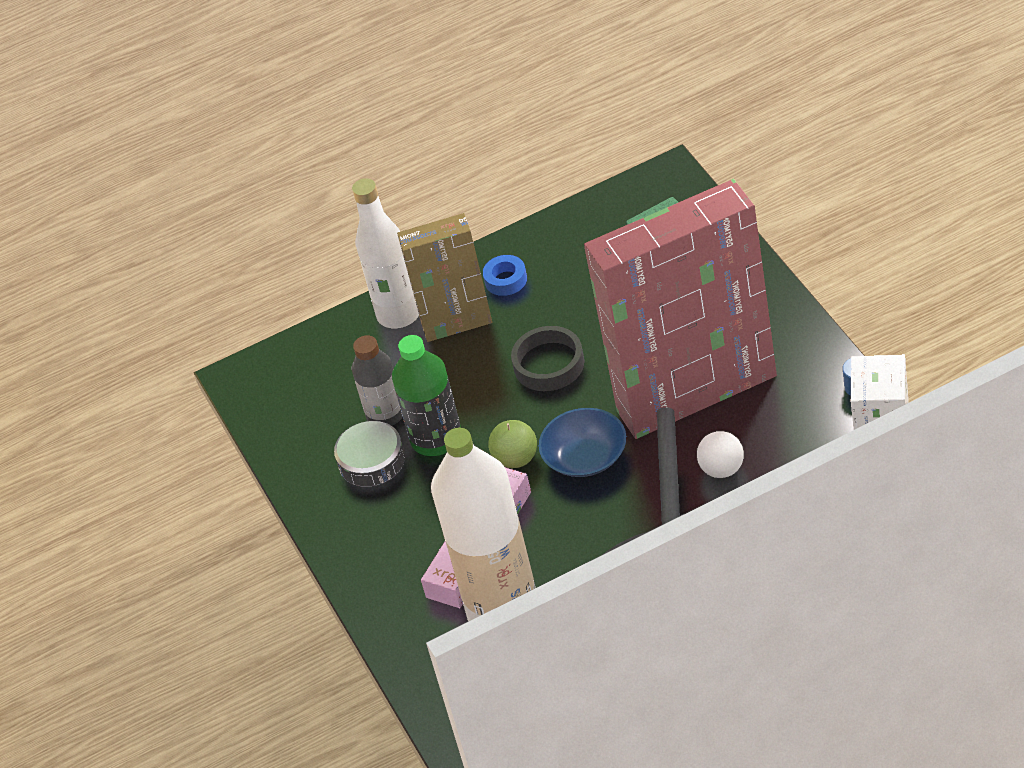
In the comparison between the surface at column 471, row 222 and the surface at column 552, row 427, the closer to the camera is the surface at column 552, row 427.
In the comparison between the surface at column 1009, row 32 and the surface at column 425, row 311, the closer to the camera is the surface at column 425, row 311.
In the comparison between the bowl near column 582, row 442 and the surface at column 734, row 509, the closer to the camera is the surface at column 734, row 509.
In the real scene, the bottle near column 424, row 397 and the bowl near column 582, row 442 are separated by 0.2 m, point to point.
